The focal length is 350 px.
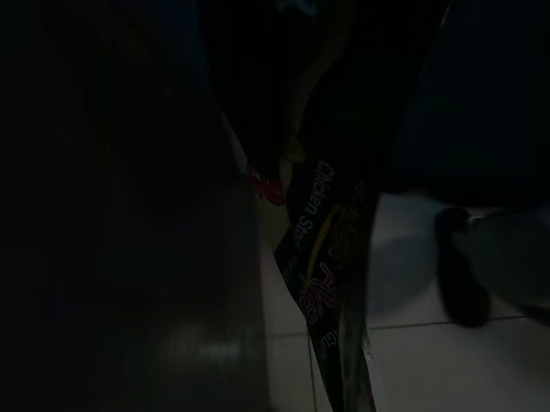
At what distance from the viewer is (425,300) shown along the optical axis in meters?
0.561

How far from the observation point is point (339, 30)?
65 mm

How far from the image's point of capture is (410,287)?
560 mm

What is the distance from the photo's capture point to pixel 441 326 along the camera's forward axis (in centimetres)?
55.7

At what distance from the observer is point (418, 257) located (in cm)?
56.1

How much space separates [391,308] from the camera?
555 millimetres
